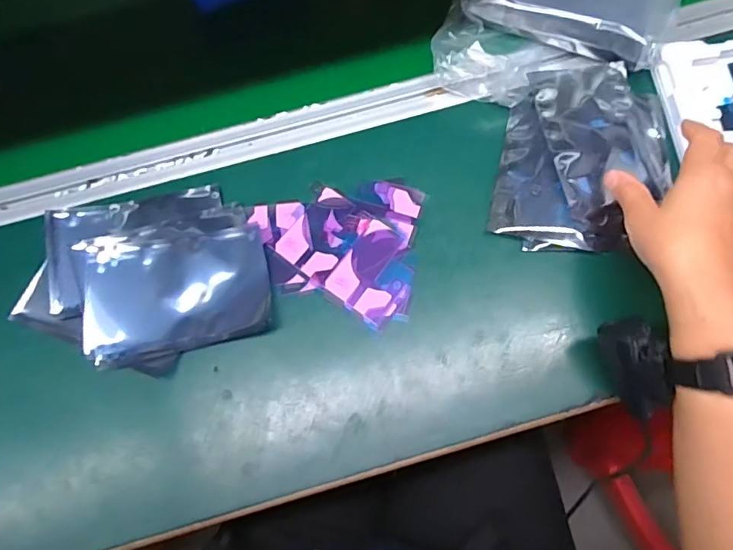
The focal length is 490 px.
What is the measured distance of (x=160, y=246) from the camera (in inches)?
16.71

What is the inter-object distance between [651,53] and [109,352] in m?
0.535

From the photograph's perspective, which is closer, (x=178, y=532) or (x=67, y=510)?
(x=178, y=532)

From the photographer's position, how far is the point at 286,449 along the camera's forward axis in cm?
38.0

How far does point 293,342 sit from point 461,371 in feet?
0.463

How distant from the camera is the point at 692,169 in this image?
0.318 m

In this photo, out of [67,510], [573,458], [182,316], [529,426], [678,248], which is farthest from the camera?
[573,458]

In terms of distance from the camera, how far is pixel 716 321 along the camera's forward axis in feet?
0.945

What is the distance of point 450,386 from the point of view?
0.386m

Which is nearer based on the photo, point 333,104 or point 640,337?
point 640,337

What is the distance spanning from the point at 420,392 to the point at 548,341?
0.369ft

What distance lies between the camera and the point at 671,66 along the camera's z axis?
434 mm

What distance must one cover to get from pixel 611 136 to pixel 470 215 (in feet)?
0.490

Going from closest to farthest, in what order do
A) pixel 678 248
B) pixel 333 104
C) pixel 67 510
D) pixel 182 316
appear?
pixel 678 248
pixel 182 316
pixel 333 104
pixel 67 510

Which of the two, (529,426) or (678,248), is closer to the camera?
(678,248)

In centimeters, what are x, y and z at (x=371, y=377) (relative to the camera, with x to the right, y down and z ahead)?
(0.5, 8.3, 39.4)

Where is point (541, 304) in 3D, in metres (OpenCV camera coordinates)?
(0.147, 0.025, 0.399)

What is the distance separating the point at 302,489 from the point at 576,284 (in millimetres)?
273

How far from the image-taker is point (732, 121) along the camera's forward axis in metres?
0.423

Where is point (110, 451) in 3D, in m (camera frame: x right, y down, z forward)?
(-0.379, 0.262, 0.748)

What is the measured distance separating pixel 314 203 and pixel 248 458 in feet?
0.719

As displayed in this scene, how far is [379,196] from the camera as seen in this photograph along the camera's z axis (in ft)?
1.442

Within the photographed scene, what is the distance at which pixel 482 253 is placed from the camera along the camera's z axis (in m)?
0.413
